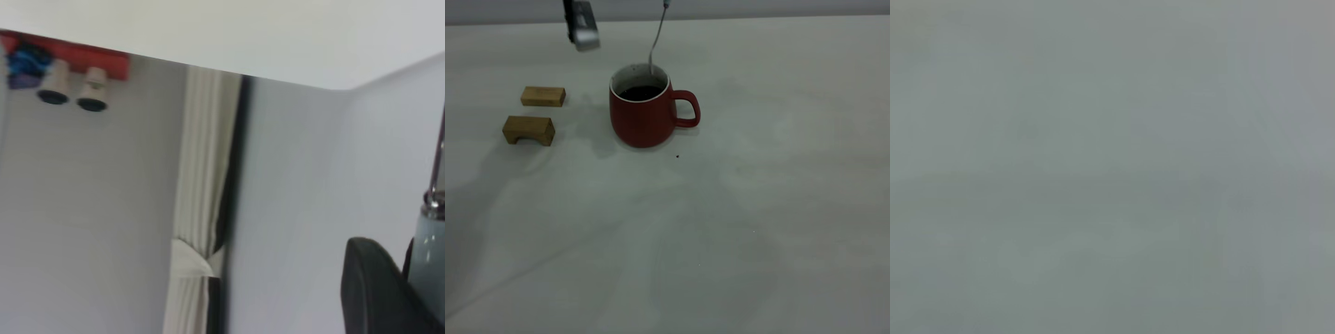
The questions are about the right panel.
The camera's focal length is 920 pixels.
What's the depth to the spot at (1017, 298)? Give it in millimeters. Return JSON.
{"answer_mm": 463}
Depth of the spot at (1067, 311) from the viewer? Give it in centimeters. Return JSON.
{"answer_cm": 46.0}
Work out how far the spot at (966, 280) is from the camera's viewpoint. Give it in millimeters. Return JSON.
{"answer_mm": 467}
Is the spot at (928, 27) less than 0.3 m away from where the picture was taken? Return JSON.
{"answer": false}
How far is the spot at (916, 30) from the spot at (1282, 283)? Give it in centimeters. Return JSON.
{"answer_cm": 26.1}
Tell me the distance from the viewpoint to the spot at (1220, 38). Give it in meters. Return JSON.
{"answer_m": 0.567}
